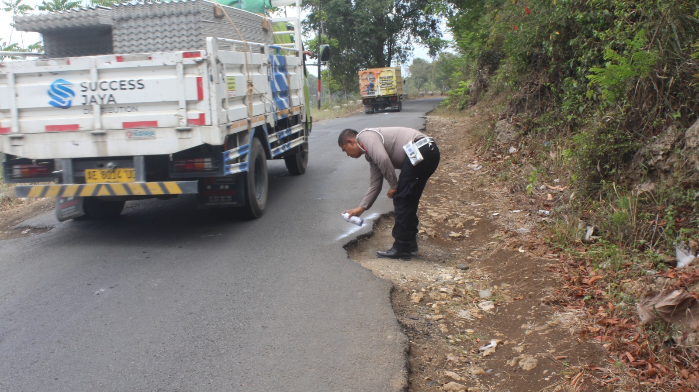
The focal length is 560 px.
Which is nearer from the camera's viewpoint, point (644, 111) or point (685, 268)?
point (685, 268)

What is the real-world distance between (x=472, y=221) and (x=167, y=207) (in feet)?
13.4

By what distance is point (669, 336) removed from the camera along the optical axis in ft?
10.2

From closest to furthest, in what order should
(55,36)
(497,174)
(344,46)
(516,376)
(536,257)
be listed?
(516,376) → (536,257) → (55,36) → (497,174) → (344,46)

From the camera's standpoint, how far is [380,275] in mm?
4969

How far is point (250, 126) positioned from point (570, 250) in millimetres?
3723

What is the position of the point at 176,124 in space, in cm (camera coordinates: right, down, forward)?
(-171, -71, 555)

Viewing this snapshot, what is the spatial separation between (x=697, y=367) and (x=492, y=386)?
42.4 inches

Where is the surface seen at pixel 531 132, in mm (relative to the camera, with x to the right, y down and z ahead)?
(2816, -990, 8680)

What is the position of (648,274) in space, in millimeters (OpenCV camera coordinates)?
(2101, 555, 3945)

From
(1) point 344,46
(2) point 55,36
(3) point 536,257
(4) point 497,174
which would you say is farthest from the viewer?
(1) point 344,46

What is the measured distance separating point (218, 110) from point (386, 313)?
2688mm

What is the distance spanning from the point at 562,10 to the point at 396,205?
440 cm

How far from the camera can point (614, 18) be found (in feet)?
22.7

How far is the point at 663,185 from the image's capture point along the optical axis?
15.3 feet

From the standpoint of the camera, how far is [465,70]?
72.1ft

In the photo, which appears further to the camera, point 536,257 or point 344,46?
point 344,46

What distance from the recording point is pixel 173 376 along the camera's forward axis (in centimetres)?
334

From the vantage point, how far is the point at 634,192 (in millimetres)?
4930

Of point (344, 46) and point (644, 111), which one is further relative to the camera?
point (344, 46)

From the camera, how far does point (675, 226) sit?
435 cm

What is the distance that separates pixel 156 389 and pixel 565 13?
7.15 meters

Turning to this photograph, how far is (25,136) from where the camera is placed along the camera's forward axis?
5688 millimetres
